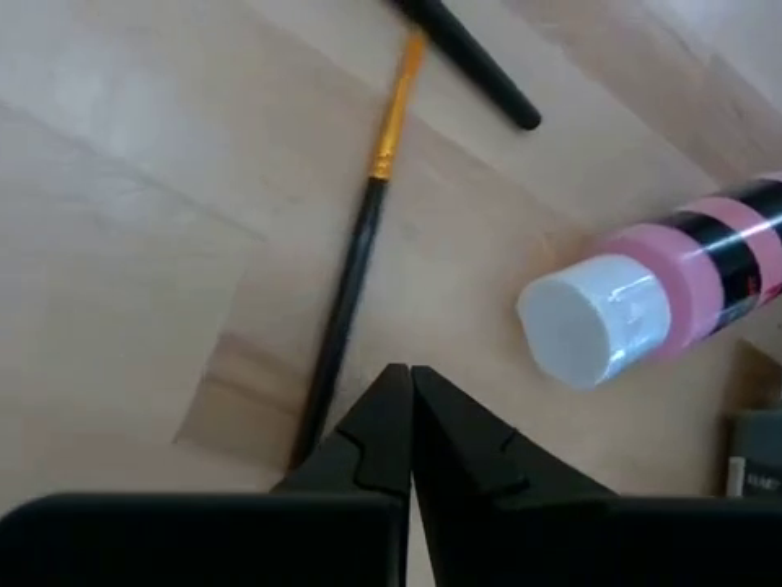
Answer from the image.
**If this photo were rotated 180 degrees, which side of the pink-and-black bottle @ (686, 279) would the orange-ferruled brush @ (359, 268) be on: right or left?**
Right.

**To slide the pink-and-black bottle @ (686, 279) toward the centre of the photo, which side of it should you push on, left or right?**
Right.

